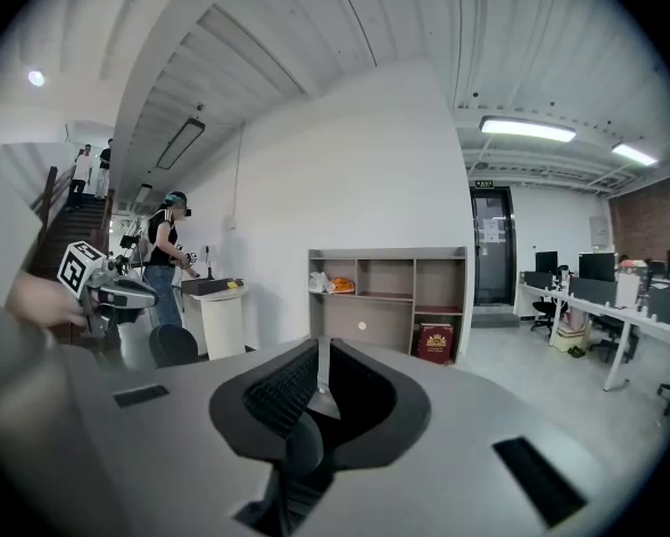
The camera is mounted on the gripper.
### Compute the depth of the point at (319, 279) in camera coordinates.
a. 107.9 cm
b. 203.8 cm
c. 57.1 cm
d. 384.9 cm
a

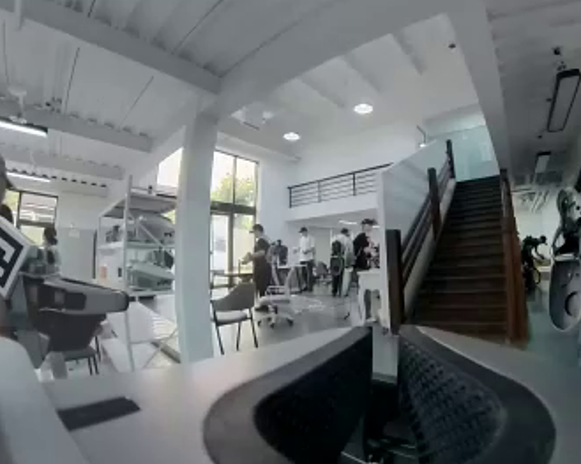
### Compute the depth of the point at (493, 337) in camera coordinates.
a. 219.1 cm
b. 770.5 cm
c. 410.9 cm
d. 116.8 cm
a

